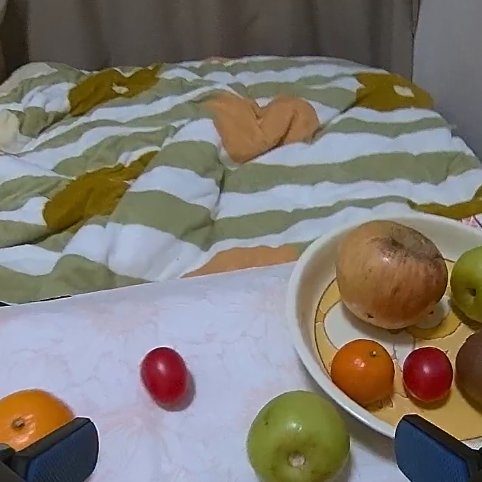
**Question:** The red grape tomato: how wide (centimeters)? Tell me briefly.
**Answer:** About 2.7 cm.

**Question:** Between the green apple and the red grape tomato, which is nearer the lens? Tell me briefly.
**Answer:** Closer: the green apple

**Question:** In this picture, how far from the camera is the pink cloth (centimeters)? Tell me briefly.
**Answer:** Roughly 32.7 cm.

